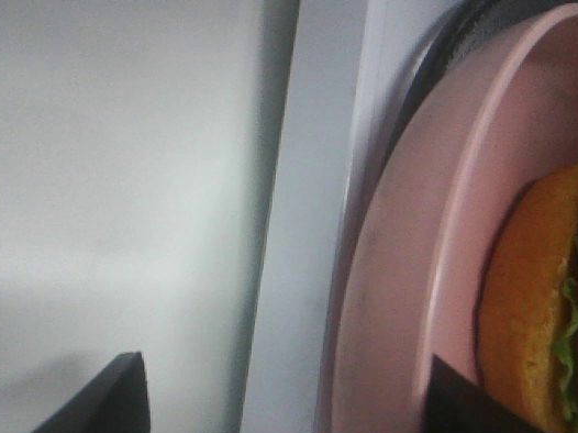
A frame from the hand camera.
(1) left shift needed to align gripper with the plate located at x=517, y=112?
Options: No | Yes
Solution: No
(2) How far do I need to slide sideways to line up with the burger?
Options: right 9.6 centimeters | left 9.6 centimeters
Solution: right 9.6 centimeters
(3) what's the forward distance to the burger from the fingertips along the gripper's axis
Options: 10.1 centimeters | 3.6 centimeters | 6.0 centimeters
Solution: 6.0 centimeters
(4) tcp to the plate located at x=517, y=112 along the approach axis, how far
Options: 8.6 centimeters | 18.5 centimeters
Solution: 8.6 centimeters
